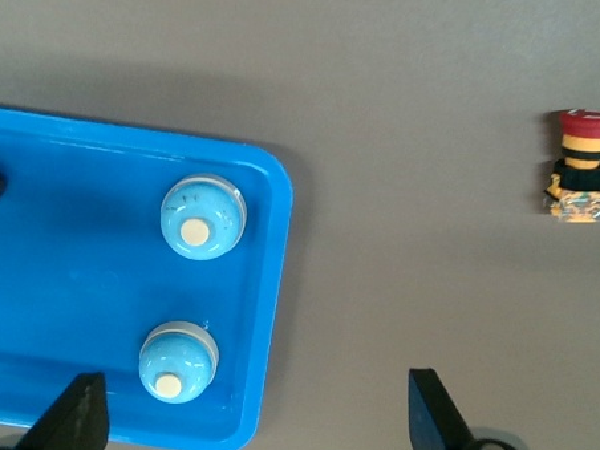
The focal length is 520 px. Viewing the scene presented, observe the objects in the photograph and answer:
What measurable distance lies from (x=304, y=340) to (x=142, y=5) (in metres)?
0.287

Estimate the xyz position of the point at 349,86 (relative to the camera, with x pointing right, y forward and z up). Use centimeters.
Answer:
(3.6, 36.6, 10.0)

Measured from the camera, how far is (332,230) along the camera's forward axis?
1.318 ft

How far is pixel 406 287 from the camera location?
1.367 feet

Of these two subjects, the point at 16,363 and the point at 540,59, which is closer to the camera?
the point at 540,59

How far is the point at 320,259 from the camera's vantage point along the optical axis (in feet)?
1.345

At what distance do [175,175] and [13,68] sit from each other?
0.142 m

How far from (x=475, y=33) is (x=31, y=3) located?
1.035 feet

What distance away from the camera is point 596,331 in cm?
42.7

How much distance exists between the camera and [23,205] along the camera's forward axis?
397mm

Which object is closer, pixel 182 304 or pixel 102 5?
pixel 102 5

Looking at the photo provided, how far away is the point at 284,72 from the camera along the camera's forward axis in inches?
14.31

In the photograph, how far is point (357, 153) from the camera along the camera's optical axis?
0.382 meters

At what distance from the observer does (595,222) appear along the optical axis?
0.398 metres

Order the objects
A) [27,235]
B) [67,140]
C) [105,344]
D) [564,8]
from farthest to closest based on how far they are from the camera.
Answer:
[105,344] → [27,235] → [67,140] → [564,8]

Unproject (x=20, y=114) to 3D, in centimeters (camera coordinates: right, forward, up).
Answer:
(-19.4, 34.7, 7.6)

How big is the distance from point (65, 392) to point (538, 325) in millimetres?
389

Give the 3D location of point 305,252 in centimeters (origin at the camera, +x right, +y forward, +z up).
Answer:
(0.5, 40.9, -2.2)

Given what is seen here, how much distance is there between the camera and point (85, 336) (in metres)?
0.434

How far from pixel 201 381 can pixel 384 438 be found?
175 millimetres

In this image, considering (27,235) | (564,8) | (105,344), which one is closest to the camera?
(564,8)

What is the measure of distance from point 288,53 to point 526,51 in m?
0.168

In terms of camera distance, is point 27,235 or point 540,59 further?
point 27,235
